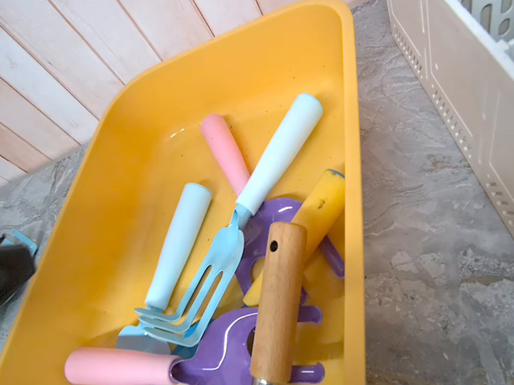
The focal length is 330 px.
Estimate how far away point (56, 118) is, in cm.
51.6
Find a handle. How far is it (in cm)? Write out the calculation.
Pixel: (196, 196)
Opposite edges: (154, 307), (200, 185)
Size in pixels = √((200 − 154)² + (307 − 185)²) = 130 px
Real size ≈ 10.2 cm
Depth = focal length × real size ÷ size in pixels = 330 × 10.2 ÷ 130 = 25.9 cm
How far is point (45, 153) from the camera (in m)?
0.575
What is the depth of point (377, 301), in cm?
20.5
